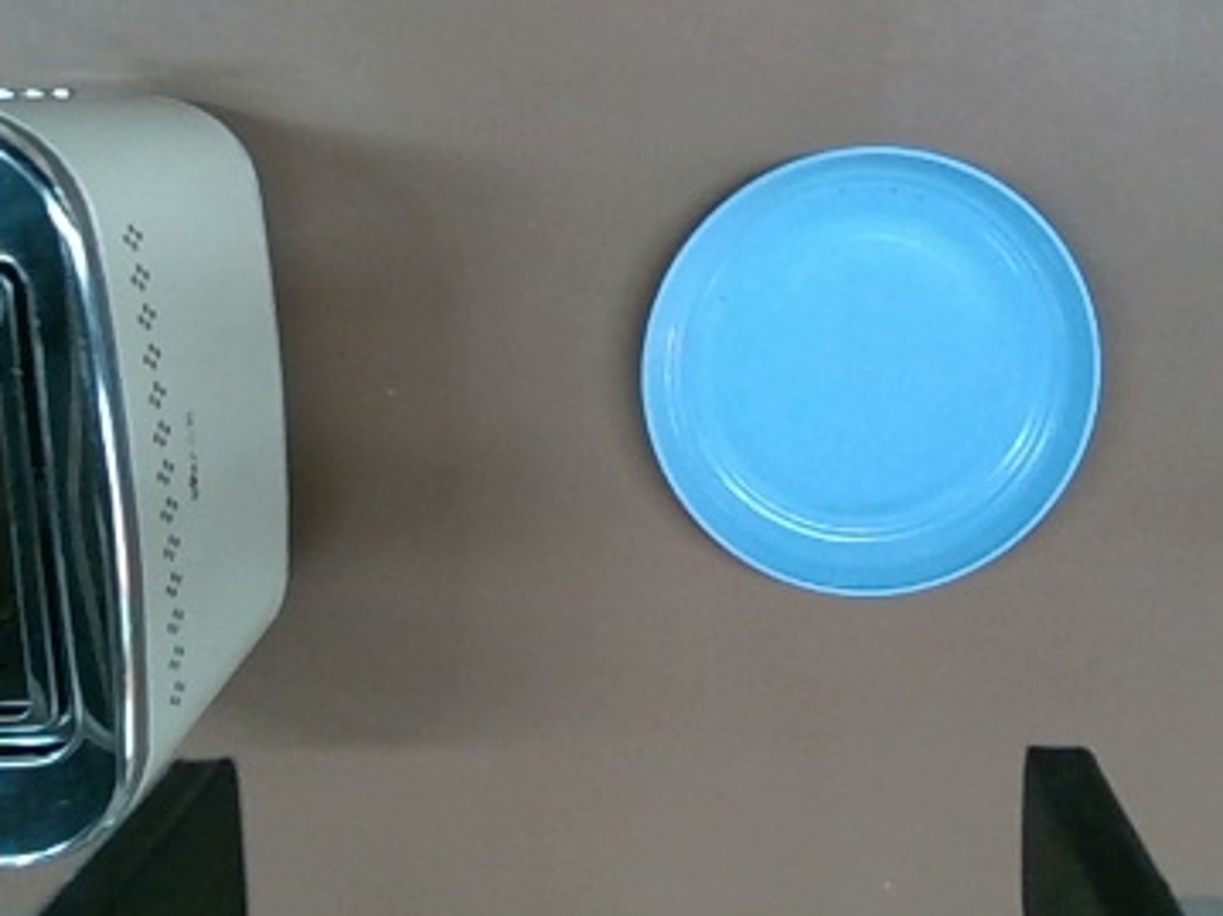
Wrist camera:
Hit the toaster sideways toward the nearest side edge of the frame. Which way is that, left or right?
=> left
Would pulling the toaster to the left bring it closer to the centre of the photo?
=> no
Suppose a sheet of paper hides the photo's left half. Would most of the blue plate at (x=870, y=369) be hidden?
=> no
